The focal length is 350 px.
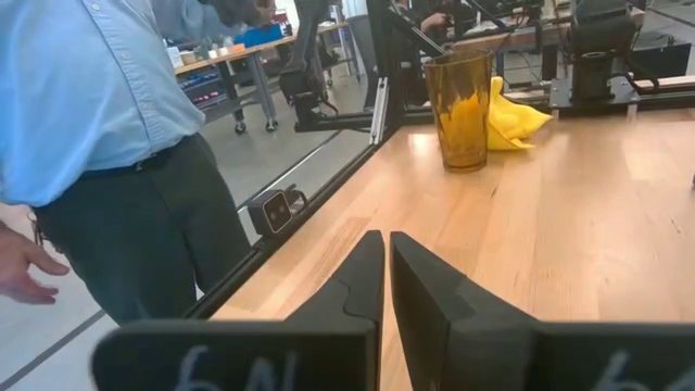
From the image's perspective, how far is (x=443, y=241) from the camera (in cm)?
38.9

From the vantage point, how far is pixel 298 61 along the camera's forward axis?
84.0 centimetres

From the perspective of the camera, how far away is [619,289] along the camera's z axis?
282mm

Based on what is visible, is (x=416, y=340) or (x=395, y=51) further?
(x=395, y=51)

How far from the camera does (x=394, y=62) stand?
0.752 m

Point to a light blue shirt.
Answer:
(99, 99)

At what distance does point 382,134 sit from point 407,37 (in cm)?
20.1

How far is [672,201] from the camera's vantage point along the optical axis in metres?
0.365

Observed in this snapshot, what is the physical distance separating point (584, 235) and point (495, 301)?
0.348 metres

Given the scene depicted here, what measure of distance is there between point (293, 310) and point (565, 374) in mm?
41

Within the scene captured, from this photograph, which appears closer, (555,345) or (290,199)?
(555,345)

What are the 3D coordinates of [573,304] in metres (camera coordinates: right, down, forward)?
(0.180, 0.086, 0.279)

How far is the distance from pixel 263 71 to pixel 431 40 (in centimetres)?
371.9

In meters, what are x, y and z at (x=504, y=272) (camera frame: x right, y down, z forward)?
(0.145, 0.070, 0.327)

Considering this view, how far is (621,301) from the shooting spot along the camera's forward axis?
10.69 inches

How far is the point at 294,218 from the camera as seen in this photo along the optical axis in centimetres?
48.7

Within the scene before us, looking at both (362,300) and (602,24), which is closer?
(362,300)

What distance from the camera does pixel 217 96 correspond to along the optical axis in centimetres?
402.8
